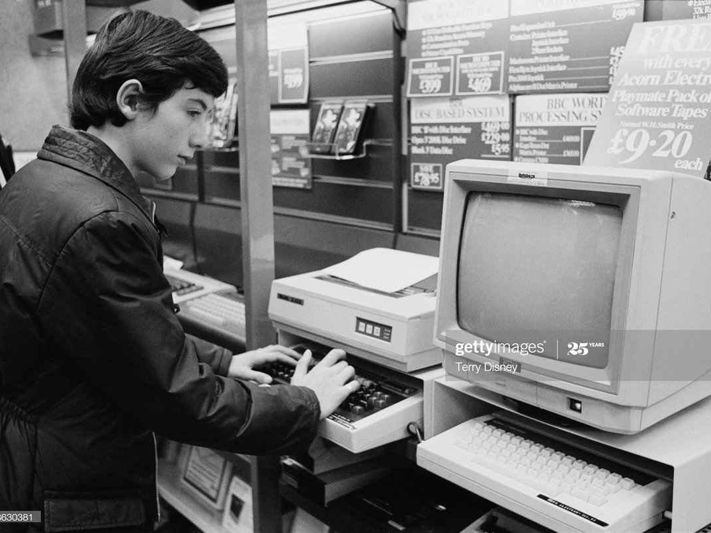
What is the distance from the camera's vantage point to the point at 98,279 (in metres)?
1.27

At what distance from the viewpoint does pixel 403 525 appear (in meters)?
1.70

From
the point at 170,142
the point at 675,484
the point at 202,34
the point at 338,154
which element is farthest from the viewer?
the point at 202,34

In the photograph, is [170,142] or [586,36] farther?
[586,36]

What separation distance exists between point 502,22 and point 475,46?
0.11m

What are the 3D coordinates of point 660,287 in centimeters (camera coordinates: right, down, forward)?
(51, 3, 122)

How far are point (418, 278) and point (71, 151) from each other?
34.2 inches

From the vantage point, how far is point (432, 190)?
7.97 ft

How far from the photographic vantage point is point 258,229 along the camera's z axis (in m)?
2.05

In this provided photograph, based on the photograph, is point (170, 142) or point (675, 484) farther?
point (170, 142)

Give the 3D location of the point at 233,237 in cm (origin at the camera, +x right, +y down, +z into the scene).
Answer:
(-55, -13, 333)

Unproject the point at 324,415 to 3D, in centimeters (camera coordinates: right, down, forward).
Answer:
(-7, 33, 161)

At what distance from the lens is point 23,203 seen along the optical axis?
1.35 meters

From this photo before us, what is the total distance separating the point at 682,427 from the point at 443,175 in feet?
4.04

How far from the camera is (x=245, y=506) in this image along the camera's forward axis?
2709mm

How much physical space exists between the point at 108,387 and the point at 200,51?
0.66m

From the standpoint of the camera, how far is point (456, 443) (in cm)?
148

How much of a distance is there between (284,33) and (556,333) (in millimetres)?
1971

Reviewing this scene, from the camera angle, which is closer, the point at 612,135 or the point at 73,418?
the point at 73,418

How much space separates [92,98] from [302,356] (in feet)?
2.57

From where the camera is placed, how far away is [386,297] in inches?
70.0

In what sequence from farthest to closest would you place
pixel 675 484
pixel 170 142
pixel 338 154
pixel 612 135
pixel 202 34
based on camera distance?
pixel 202 34, pixel 338 154, pixel 612 135, pixel 170 142, pixel 675 484

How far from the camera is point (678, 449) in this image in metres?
1.26
